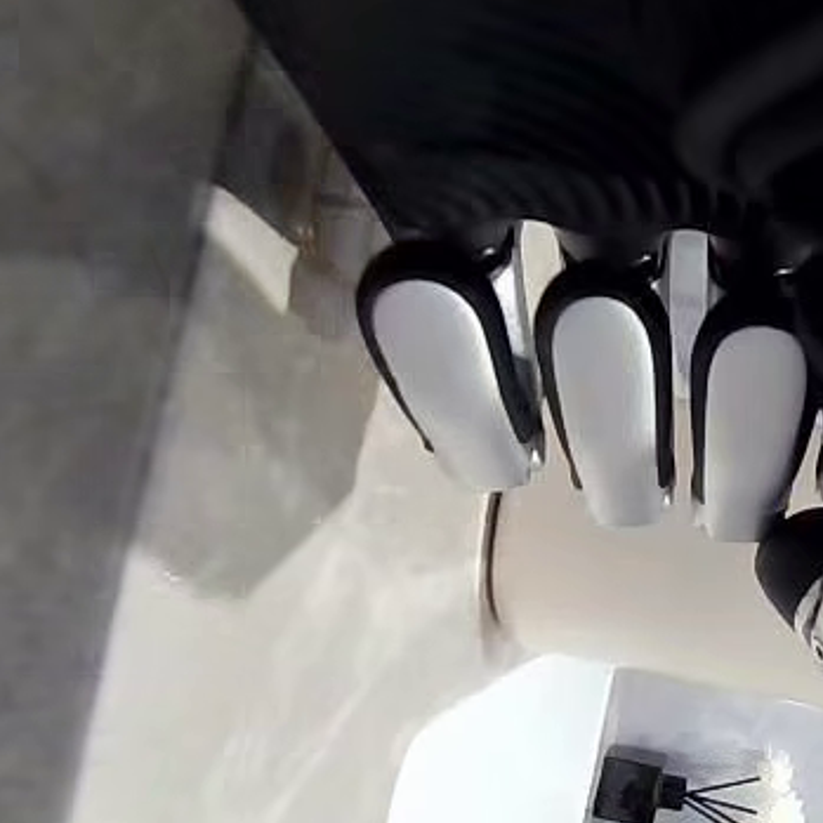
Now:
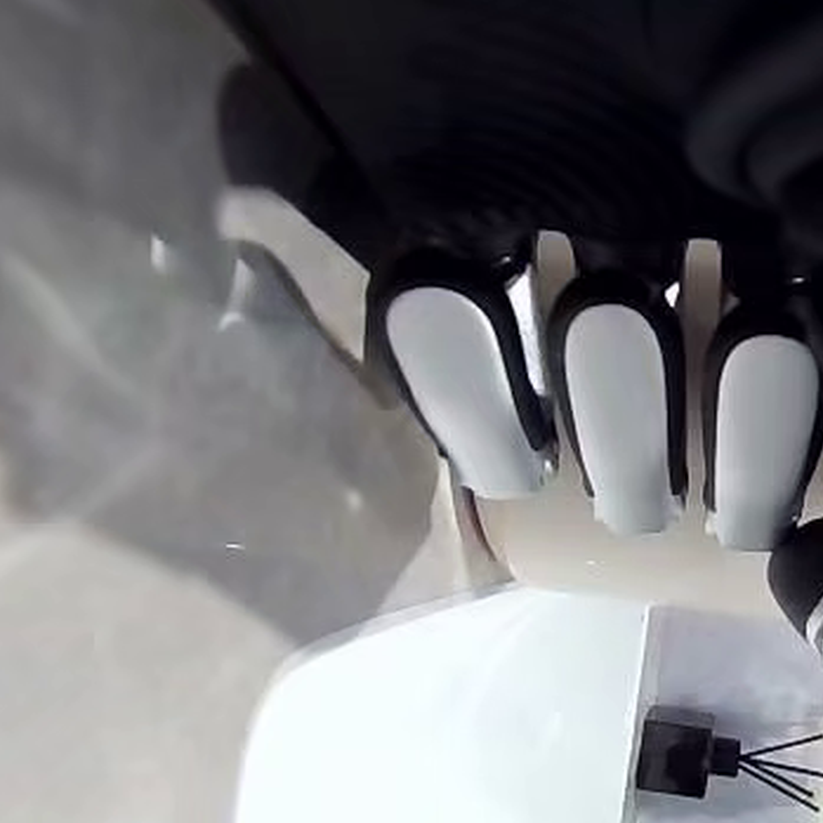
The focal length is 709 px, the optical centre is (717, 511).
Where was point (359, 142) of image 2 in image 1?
on the gripper
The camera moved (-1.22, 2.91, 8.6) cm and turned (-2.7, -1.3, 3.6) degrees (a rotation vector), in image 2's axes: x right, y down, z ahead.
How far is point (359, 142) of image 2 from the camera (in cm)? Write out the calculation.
Same point in image 1: it moves with the camera, so can't triangulate
Estimated depth: about 7.4 cm
